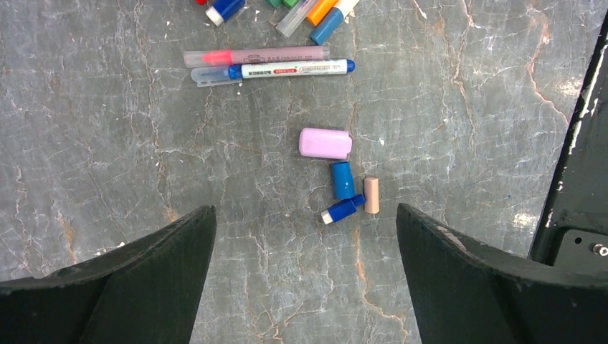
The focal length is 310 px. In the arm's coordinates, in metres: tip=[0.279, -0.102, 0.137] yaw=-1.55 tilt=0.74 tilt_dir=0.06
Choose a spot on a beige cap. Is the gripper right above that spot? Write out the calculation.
Beige cap: pixel (371, 196)
Where the gripper would land: (311, 173)
Error right in the picture ≈ 0.052 m
Error up in the picture ≈ -0.019 m
Picture right, in the arm's axes = (cos(yaw), sin(yaw)) = (cos(-1.55), sin(-1.55)) = (0.021, -1.000)
Picture up, in the arm's axes = (-sin(yaw), cos(yaw)) = (1.000, 0.021)
Move = error right × picture right + error up × picture up = 0.052 × (0.021, -1.000) + (-0.019) × (1.000, 0.021) = (-0.018, -0.052) m
Target = tip + move = (0.279, -0.102) + (-0.018, -0.052) = (0.261, -0.154) m
Length of the move = √((-0.018)² + (-0.052)²) = 0.055 m
Lined up (within 0.02 m)? 0.055 ≥ 0.02, so no
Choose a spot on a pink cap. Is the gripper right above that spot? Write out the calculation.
Pink cap: pixel (325, 143)
Where the gripper would land: (311, 173)
Error right in the picture ≈ 0.012 m
Error up in the picture ≈ 0.027 m
Picture right, in the arm's axes = (cos(yaw), sin(yaw)) = (cos(-1.55), sin(-1.55)) = (0.021, -1.000)
Picture up, in the arm's axes = (-sin(yaw), cos(yaw)) = (1.000, 0.021)
Move = error right × picture right + error up × picture up = 0.012 × (0.021, -1.000) + 0.027 × (1.000, 0.021) = (0.027, -0.011) m
Target = tip + move = (0.279, -0.102) + (0.027, -0.011) = (0.306, -0.113) m
Length of the move = √(0.027² + (-0.011)²) = 0.029 m
Lined up (within 0.02 m)? 0.029 ≥ 0.02, so no
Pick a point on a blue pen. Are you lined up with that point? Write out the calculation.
Blue pen: pixel (287, 69)
Where the gripper would land: (311, 173)
Error right in the picture ≈ -0.019 m
Error up in the picture ≈ 0.086 m
Picture right, in the arm's axes = (cos(yaw), sin(yaw)) = (cos(-1.55), sin(-1.55)) = (0.021, -1.000)
Picture up, in the arm's axes = (-sin(yaw), cos(yaw)) = (1.000, 0.021)
Move = error right × picture right + error up × picture up = -0.019 × (0.021, -1.000) + 0.086 × (1.000, 0.021) = (0.086, 0.021) m
Target = tip + move = (0.279, -0.102) + (0.086, 0.021) = (0.365, -0.081) m
Length of the move = √(0.086² + 0.021²) = 0.089 m
Lined up (within 0.02 m)? 0.089 ≥ 0.02, so no
